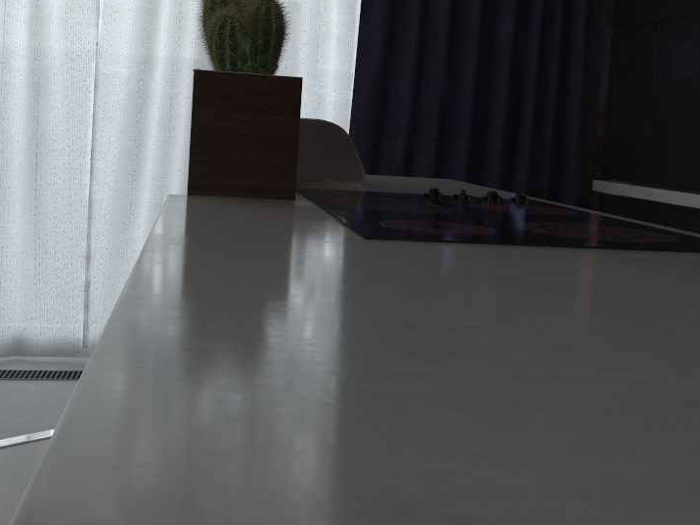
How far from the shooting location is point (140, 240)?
315cm

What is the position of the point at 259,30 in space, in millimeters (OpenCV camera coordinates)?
(-161, -411, 1504)

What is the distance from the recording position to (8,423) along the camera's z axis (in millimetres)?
2507

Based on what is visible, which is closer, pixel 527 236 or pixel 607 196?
pixel 527 236

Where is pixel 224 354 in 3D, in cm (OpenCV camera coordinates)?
(-6, 5, 45)

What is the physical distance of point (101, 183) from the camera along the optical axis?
3.09 metres

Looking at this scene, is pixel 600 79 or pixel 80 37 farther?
pixel 600 79

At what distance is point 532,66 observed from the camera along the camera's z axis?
3.18 metres

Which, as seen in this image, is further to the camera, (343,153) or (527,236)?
(343,153)

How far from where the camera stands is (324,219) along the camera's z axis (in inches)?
45.3

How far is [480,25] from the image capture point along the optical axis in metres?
3.12

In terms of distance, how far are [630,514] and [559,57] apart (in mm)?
3136

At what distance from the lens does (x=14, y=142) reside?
9.91 ft

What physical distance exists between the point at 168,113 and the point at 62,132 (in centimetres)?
38

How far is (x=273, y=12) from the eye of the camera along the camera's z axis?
1.50m

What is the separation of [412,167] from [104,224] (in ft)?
3.74

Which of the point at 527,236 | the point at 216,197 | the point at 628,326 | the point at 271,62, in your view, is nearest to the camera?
the point at 628,326

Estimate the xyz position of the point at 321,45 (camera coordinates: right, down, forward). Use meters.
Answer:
(-0.11, -0.80, 3.11)

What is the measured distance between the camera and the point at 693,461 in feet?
1.10

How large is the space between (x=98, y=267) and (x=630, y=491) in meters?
3.00

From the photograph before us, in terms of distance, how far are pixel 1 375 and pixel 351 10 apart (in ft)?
5.75

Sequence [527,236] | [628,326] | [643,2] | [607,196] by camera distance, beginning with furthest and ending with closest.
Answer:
1. [607,196]
2. [643,2]
3. [527,236]
4. [628,326]

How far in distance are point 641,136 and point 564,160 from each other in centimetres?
41
